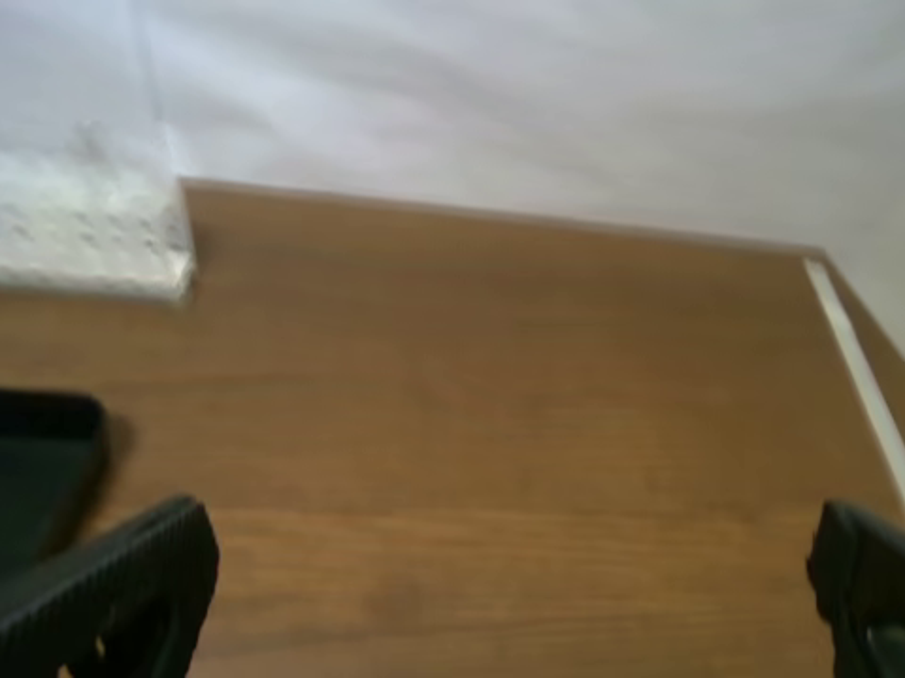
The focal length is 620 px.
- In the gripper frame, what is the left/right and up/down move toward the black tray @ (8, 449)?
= left: 32.1 centimetres and down: 16.7 centimetres
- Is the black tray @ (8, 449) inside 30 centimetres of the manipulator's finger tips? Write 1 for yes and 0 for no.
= 0
